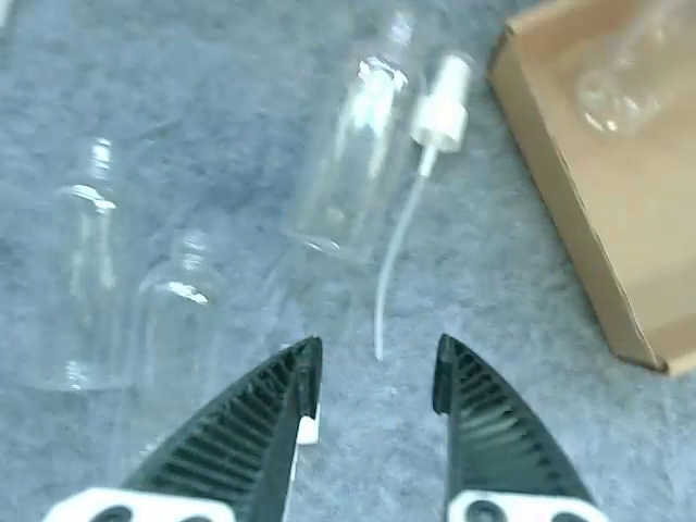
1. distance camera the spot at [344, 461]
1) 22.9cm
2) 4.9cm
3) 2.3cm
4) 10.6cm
1) 22.9cm
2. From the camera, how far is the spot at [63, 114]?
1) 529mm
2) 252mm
2) 252mm
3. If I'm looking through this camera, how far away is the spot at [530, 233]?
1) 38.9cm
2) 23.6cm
2) 23.6cm
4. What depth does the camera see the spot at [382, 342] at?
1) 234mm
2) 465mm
1) 234mm
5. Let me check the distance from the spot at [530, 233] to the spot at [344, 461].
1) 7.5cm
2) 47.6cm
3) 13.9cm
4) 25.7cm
3) 13.9cm
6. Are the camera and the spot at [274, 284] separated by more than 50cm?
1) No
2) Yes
1) No
